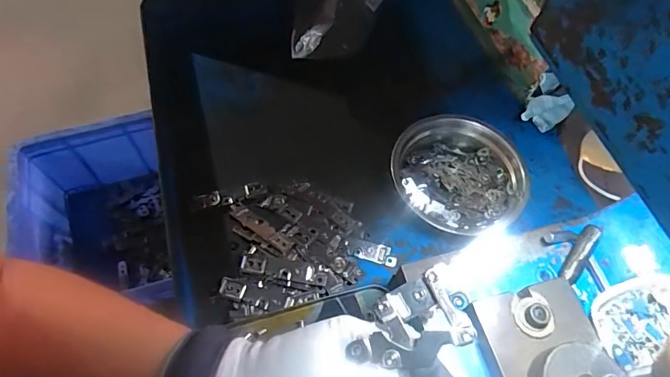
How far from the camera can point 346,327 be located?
271mm

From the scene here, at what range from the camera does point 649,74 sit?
0.11 m

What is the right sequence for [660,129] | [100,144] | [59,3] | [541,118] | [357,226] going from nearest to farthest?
[660,129], [357,226], [541,118], [100,144], [59,3]

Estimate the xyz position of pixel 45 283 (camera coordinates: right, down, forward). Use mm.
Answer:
(-209, 69, 318)

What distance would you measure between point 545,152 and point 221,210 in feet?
1.33

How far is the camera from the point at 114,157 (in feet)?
3.08

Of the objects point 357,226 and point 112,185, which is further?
point 112,185

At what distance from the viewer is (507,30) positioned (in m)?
0.58

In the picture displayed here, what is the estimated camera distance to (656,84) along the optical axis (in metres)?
0.11

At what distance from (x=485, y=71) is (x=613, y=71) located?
54.7 centimetres

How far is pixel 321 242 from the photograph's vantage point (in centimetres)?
46.5

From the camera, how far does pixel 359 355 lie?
262 millimetres

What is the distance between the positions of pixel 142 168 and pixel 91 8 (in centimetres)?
129.1

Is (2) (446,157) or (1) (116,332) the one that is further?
(2) (446,157)

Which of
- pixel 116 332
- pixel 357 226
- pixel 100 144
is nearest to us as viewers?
pixel 116 332

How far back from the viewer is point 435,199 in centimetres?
48.6

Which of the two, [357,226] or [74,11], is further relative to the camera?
[74,11]

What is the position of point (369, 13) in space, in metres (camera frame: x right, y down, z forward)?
(0.048, -0.243, 0.610)

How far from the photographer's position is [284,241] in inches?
18.29

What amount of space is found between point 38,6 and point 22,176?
1.29 metres

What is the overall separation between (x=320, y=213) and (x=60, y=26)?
1880 mm

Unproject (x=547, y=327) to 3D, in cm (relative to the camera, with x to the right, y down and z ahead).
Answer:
(15.6, 10.2, 32.2)

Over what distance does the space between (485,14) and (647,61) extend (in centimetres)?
56.8
